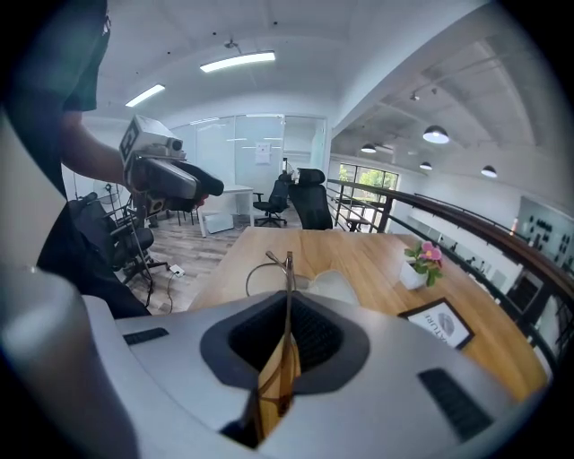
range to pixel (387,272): 0.38 m.
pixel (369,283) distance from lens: 0.34 m.
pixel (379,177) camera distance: 5.35 m.
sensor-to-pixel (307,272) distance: 0.38 m.
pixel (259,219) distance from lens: 2.68 m.
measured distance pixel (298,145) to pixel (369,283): 3.63 m.
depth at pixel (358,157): 4.79 m.
